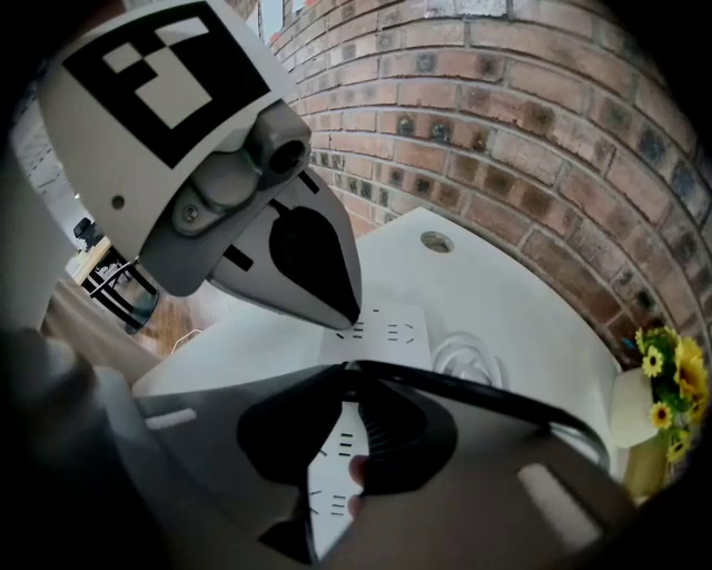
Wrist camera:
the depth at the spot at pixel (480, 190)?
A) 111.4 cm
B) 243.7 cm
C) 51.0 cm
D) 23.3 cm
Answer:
D) 23.3 cm
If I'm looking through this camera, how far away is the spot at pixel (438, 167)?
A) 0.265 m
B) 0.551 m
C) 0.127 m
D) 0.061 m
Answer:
A) 0.265 m
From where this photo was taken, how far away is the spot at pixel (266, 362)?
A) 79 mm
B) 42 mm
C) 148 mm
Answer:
C) 148 mm
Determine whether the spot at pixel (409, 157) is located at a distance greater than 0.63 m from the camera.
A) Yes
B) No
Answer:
B) No
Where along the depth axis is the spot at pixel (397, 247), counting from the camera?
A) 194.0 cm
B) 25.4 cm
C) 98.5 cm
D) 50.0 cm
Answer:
B) 25.4 cm
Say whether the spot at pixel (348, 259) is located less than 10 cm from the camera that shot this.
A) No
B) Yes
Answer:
A) No
